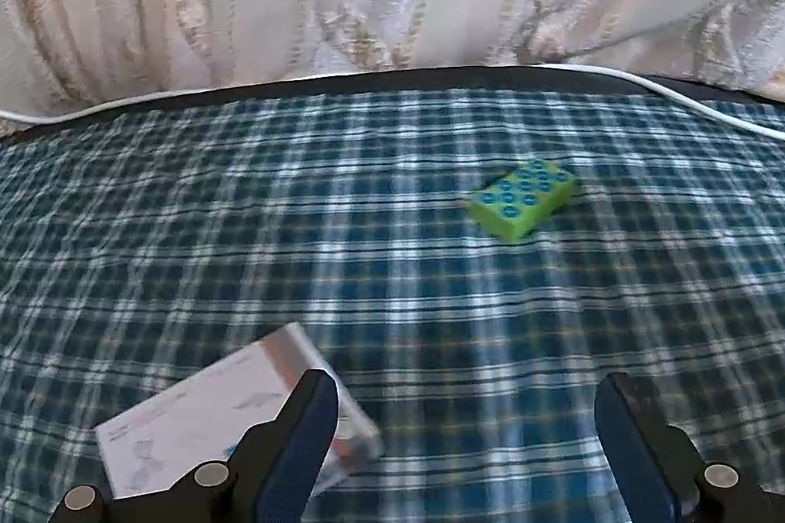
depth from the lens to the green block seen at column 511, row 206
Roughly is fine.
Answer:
~25 centimetres
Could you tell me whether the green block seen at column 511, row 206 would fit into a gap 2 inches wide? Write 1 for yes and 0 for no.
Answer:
1
